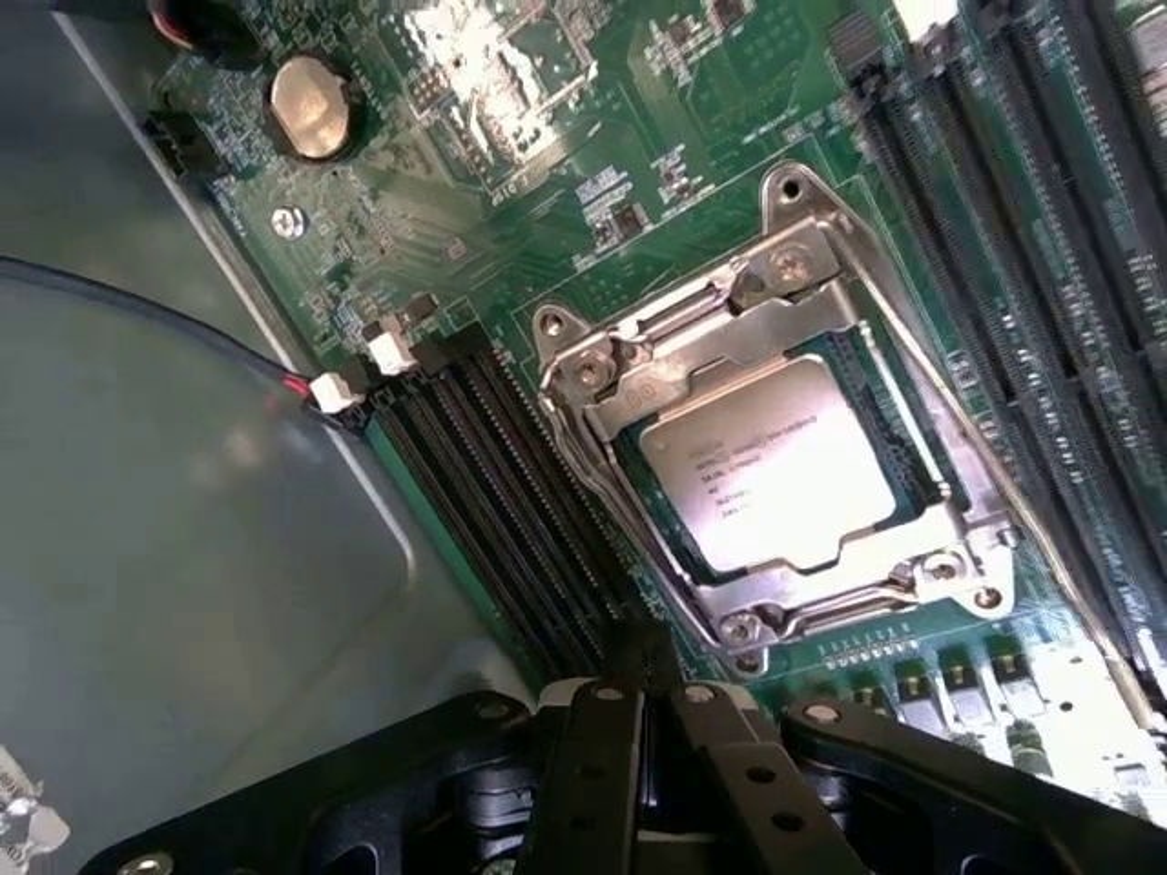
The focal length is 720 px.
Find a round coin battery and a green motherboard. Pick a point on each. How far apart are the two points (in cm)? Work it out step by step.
Round coin battery: at (309, 99), depth ≈ 15.5 cm
Green motherboard: at (620, 110), depth ≈ 14.0 cm
Difference across the image ≈ 6.8 cm
Depth difference = 15.5 - 14.0 = 1.5 cm
Straight-line distance = √(difference across the image² + depth difference²) = √(6.8² + 1.5²) = 7.0 cm
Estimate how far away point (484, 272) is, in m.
0.162
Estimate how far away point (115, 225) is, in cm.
15.6
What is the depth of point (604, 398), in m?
0.159
